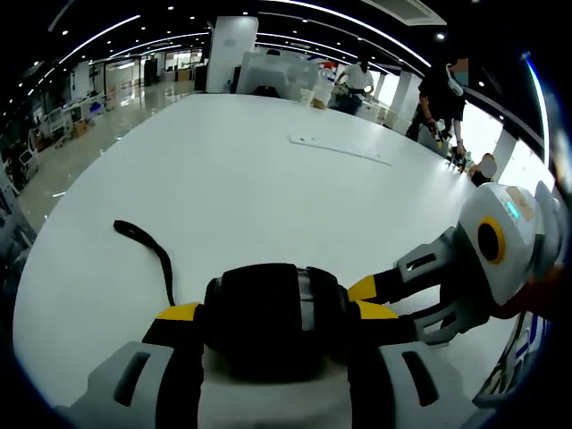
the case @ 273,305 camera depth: 7.3 centimeters
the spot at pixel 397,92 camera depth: 393.1 centimeters
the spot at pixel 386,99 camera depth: 437.0 centimeters
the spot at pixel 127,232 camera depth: 16.2 centimeters
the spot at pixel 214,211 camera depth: 21.8 centimeters
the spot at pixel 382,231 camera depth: 24.9 centimeters
